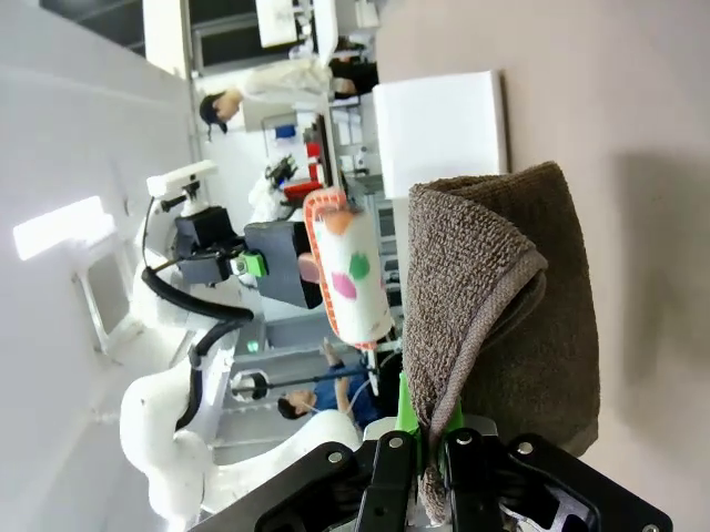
Q1. Which one's further back, the spot at pixel 266,109 or the spot at pixel 498,379?
A1. Looks like the spot at pixel 266,109.

Q2. Find which of the spot at pixel 297,228 and the spot at pixel 557,420 lies farther from the camera.
A2. The spot at pixel 297,228 is deeper.

Q3. Next: the spot at pixel 545,486 or the spot at pixel 179,83, which is closer to the camera?
A3. That's the spot at pixel 545,486.

Q4. how about the spot at pixel 598,152, is it farther than 9 cm from the camera
(Y/N)
A4. Y

Q5. Measure the straight-line distance from the spot at pixel 557,420 to the spot at pixel 297,228.
A5. About 25.8 cm.

